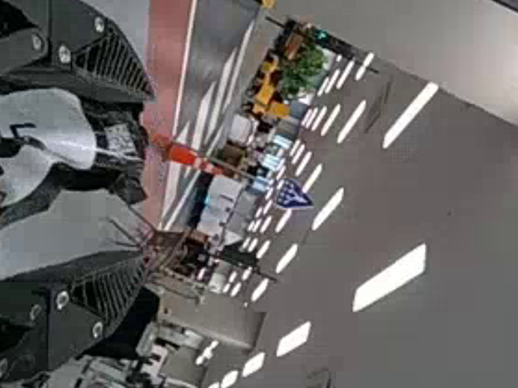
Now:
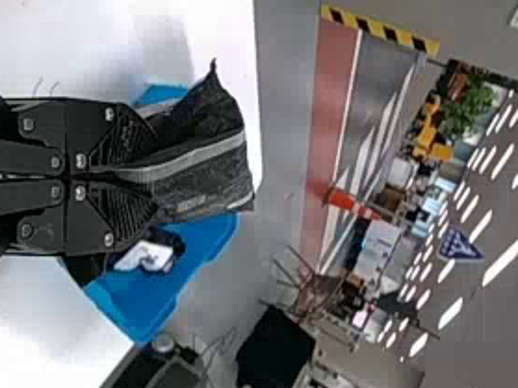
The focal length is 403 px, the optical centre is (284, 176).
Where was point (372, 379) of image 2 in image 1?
[218, 328]
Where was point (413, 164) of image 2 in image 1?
[253, 121]
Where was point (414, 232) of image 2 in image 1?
[255, 187]
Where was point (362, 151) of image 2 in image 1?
[203, 106]
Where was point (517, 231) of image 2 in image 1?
[341, 180]
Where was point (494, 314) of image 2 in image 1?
[322, 253]
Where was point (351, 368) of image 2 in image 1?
[198, 321]
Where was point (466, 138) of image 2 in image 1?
[301, 98]
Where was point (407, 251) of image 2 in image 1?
[248, 205]
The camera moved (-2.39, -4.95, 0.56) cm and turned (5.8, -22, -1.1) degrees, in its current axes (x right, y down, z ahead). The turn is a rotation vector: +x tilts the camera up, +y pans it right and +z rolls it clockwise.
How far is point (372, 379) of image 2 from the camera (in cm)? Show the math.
Match in image 1: (218, 328)
Lens distortion: small
With the camera's turn undone = (218, 328) rotated by (-5.8, 22, 1.1) degrees = (372, 379)
Shift in x = 372 - 372 = 0 px, too small to triangulate
Depth by eye ~ 729.3 cm
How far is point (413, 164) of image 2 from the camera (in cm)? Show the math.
Match in image 1: (253, 121)
Lens distortion: small
With the camera's turn undone = (253, 121) rotated by (-5.8, 22, 1.1) degrees = (412, 162)
Shift in y = 162 - 164 = -2 px, too small to triangulate
Depth by eye ~ 962.1 cm
